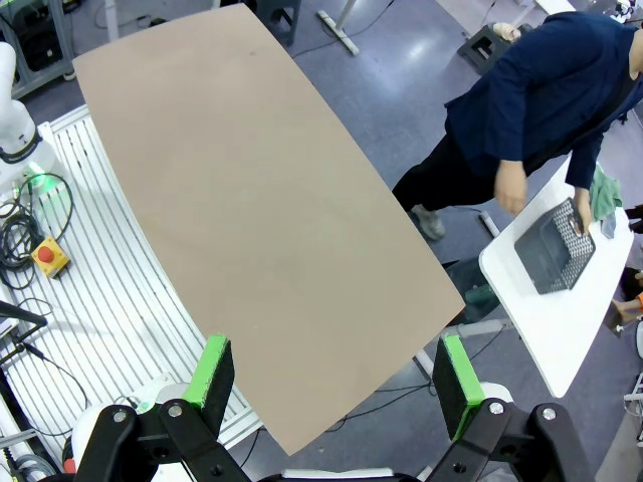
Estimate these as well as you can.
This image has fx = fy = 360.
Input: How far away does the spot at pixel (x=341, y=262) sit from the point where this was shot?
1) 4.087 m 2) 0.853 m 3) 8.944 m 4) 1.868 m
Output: 2
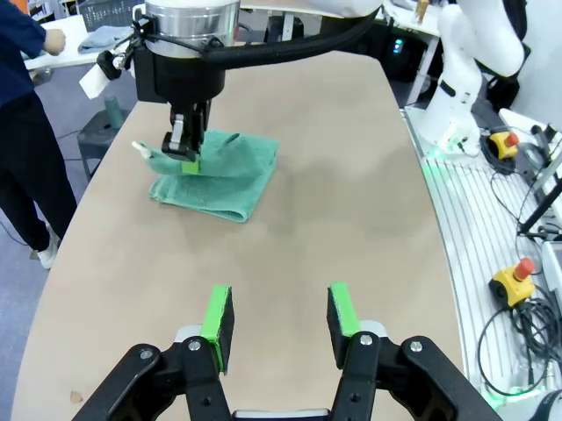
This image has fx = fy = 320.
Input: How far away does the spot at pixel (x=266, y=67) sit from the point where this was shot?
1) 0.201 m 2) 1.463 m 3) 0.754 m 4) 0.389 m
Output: 3
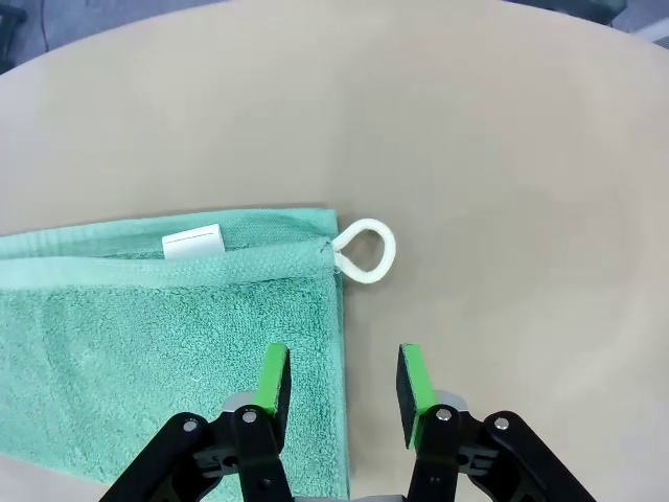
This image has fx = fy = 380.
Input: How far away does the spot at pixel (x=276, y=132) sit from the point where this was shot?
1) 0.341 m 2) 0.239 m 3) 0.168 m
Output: 3
